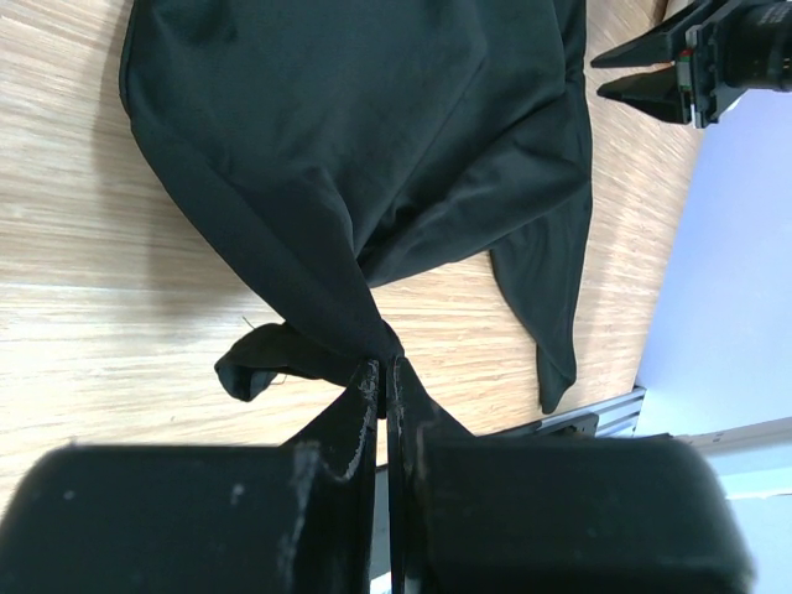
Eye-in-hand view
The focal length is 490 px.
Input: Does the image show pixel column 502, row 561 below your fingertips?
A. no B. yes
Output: B
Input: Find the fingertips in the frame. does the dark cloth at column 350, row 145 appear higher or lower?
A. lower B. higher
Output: B
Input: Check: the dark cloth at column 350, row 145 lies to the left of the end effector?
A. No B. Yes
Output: B
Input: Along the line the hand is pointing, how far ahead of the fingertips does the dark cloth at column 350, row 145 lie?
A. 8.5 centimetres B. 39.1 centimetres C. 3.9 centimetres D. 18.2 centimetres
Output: D
